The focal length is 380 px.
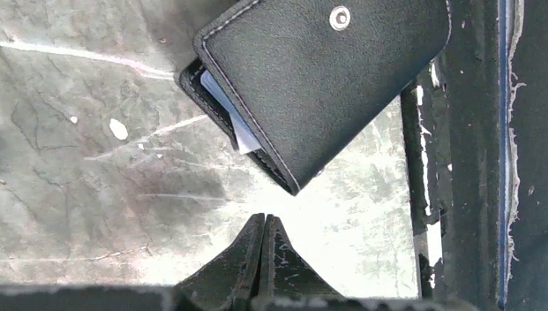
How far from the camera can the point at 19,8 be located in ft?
0.427

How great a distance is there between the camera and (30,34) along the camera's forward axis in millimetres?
132

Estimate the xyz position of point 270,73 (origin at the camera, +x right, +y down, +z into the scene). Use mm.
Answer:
(-1, -29, 140)

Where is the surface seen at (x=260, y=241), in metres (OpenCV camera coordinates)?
(-0.004, 0.025, 0.110)

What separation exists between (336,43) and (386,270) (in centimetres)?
13.9

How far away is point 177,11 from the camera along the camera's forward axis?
14.9cm

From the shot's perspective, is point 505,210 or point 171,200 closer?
point 171,200

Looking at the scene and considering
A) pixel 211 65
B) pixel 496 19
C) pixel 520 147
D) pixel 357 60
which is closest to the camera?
pixel 211 65

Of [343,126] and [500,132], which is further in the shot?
[500,132]

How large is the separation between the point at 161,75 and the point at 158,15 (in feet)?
0.072

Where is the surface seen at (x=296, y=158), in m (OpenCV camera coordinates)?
(0.009, 0.001, 0.156)

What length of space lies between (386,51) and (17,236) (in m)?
0.160

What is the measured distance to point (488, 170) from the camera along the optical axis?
235 mm

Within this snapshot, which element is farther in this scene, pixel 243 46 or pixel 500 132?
pixel 500 132

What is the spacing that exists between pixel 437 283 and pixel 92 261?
7.97 inches

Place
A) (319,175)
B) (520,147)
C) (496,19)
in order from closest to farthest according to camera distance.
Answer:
(319,175) → (496,19) → (520,147)

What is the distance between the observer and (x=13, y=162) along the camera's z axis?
0.450ft

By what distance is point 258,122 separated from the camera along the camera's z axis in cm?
14.4

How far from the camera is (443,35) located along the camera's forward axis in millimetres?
169

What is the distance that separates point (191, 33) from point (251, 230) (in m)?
0.082

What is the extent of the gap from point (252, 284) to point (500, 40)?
0.210 meters

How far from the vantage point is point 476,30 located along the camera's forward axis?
20.7 cm

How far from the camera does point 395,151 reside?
0.204m
